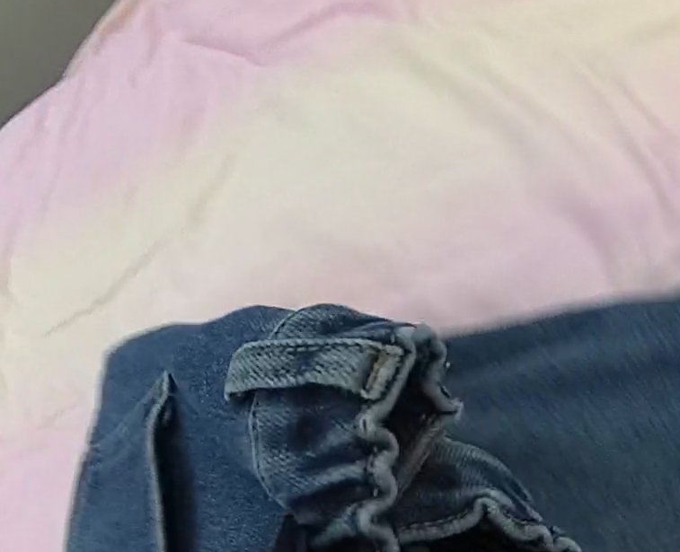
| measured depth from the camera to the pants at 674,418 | 23.4 cm. |
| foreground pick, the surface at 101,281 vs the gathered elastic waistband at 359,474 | The gathered elastic waistband at 359,474. |
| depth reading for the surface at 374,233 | 37.2 cm. |
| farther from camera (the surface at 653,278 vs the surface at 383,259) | The surface at 383,259. |
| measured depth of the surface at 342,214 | 39.4 cm. |
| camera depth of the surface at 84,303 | 48.6 cm. |
